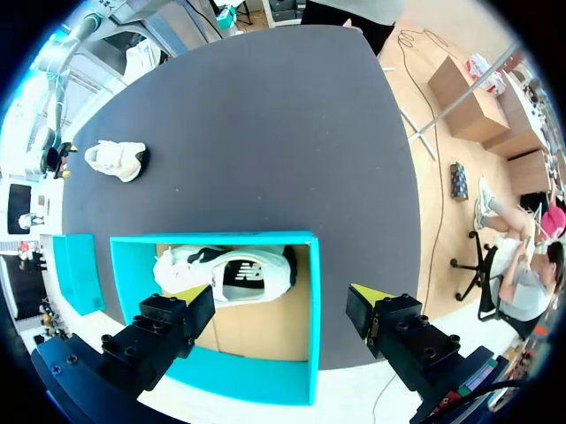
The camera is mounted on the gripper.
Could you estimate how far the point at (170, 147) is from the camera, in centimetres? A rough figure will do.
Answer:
~39 cm
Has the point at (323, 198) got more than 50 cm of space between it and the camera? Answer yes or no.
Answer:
No
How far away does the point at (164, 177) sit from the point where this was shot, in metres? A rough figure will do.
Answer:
~0.38 m
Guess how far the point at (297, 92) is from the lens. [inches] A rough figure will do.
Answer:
~14 in
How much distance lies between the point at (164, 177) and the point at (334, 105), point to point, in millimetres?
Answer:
~424 mm
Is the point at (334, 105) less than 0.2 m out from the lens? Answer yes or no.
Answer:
No
